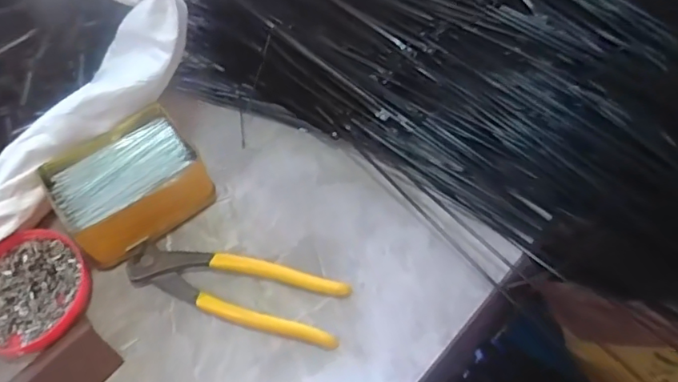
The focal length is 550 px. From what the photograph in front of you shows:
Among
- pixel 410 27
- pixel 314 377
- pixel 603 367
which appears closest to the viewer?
pixel 314 377

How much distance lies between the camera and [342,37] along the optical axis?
482mm

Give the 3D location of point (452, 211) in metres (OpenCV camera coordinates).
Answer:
(0.088, 0.015, 0.435)

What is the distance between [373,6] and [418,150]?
0.135 meters

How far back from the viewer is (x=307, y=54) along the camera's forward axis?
0.479 metres

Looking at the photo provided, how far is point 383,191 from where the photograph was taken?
44.8 cm

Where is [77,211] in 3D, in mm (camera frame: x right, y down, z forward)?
(-200, 16, 410)

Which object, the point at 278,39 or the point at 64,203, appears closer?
the point at 64,203

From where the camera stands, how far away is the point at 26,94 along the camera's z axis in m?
0.418

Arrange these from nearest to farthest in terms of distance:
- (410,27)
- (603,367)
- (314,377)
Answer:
1. (314,377)
2. (410,27)
3. (603,367)

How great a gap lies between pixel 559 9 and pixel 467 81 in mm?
95

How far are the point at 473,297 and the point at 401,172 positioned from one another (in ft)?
0.367

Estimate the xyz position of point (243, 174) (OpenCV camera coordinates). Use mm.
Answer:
(-82, -15, 464)

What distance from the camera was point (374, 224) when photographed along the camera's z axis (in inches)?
17.18

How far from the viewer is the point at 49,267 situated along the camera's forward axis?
0.412 m

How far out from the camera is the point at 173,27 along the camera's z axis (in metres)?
0.389

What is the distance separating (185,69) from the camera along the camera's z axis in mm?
528

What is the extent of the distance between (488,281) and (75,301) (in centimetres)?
30.4

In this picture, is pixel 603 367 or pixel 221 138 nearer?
pixel 221 138

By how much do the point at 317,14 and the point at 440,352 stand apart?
0.299 meters

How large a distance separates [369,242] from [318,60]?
0.546 ft

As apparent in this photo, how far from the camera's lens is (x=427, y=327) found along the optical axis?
15.60 inches
